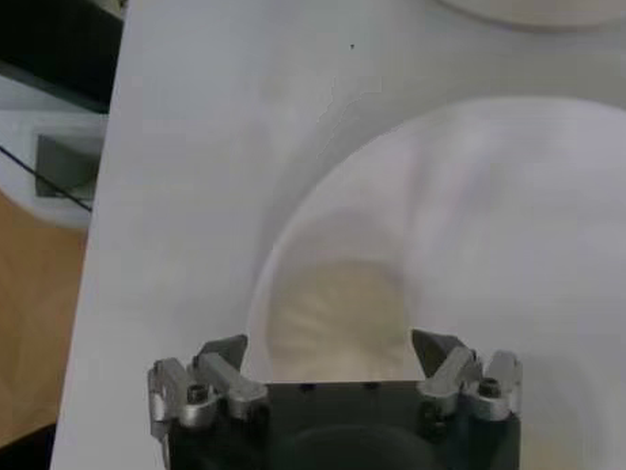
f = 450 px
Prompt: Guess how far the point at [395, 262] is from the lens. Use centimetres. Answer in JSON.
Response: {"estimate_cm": 26.8}

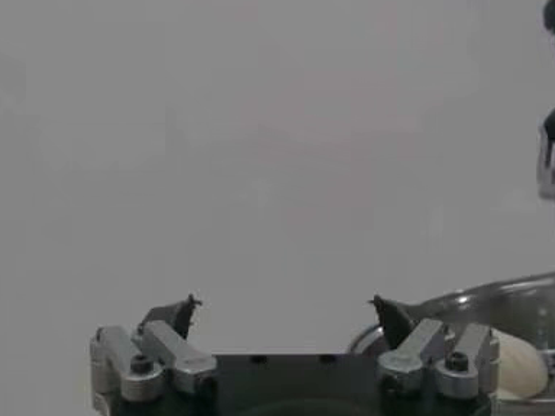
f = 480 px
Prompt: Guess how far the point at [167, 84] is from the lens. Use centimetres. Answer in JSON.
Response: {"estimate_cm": 60.3}

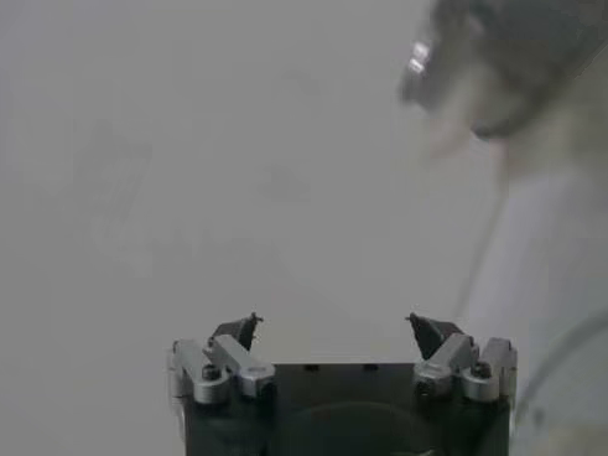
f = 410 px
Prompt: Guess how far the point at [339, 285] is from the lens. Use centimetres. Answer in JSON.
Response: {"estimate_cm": 58.4}

